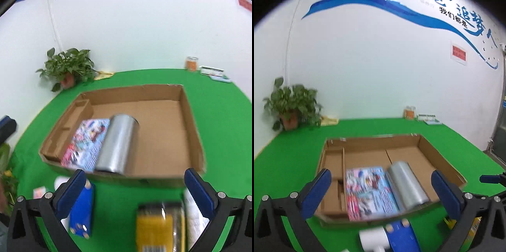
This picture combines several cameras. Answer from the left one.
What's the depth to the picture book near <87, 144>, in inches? 12.5 inches
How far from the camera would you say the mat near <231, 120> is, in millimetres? 315 millimetres
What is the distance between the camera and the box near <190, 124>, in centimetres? 28.2 centimetres
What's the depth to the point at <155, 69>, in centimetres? 80.1 centimetres
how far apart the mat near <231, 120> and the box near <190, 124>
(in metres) 0.221 metres
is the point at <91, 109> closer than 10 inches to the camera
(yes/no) no
